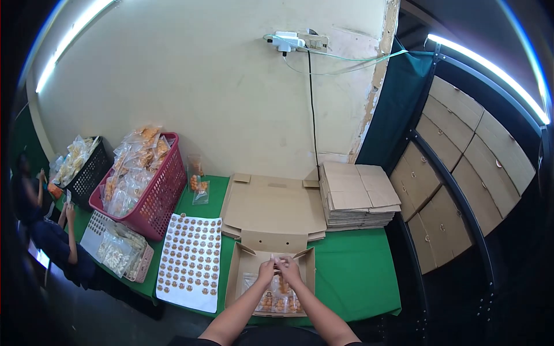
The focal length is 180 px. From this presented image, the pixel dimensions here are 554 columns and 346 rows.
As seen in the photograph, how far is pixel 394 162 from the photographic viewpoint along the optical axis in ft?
2.82

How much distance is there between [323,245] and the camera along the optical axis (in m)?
0.75

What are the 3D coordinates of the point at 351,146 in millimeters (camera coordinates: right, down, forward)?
(363, -111, 872)

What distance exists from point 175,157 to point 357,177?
959mm

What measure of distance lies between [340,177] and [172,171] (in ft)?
2.81

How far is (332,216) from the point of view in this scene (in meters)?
0.76

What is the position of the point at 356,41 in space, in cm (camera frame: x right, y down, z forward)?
(29.2, -49.4, 51.5)

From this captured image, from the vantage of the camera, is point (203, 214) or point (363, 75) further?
point (203, 214)

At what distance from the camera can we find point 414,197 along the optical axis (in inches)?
26.37

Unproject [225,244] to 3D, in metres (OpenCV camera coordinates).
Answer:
(-0.260, 0.355, 0.738)

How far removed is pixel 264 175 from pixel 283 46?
2.299 ft

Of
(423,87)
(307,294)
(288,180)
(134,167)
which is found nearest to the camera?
(307,294)

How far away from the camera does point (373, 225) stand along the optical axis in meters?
0.83

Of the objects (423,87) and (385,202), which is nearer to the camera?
(423,87)

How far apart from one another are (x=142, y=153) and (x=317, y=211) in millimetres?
933

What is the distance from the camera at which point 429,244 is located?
53.6 cm

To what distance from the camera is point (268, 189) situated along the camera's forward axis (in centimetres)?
95.1

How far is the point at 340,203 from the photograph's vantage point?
0.76 meters

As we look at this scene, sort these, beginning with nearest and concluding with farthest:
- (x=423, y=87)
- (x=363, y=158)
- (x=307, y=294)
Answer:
(x=307, y=294) → (x=423, y=87) → (x=363, y=158)

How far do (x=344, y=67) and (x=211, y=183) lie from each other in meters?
0.91

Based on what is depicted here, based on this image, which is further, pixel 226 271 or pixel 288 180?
pixel 288 180

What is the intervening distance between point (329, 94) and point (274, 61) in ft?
0.89

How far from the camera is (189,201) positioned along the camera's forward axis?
0.90 metres
